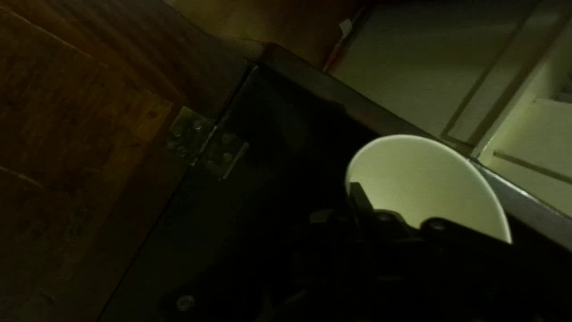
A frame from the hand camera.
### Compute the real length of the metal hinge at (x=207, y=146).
6.7 cm

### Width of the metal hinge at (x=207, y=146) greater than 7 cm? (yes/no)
no

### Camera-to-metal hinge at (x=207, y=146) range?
29.4 cm

